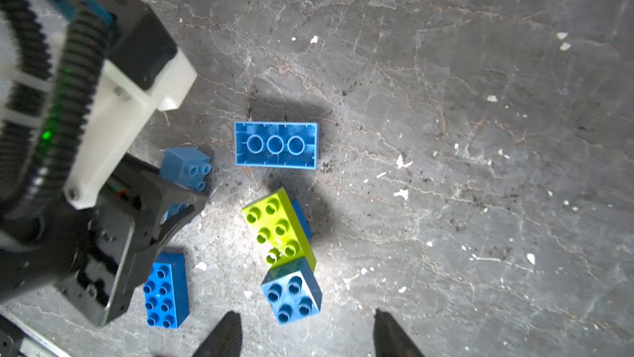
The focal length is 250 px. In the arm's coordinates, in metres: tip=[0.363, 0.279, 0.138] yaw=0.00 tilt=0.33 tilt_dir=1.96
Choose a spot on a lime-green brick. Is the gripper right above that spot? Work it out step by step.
Lime-green brick: pixel (275, 226)
Going straight down, the gripper lands at: (332, 217)
Error right in the image ≈ -0.039 m
Error up in the image ≈ 0.004 m
Image right, in the arm's axes = (cos(yaw), sin(yaw)) = (cos(0.00), sin(0.00)) = (1.000, 0.000)
Image up, in the arm's axes = (-sin(yaw), cos(yaw)) = (0.000, 1.000)
Move = error right × image right + error up × image up = -0.039 × (1.000, 0.000) + 0.004 × (0.000, 1.000) = (-0.039, 0.004) m
Target = tip + move = (0.363, 0.279) + (-0.039, 0.004) = (0.324, 0.283) m
Length of the move = √((-0.039)² + 0.004²) = 0.039 m
Lined up (within 0.02 m)? 0.039 ≥ 0.02, so no
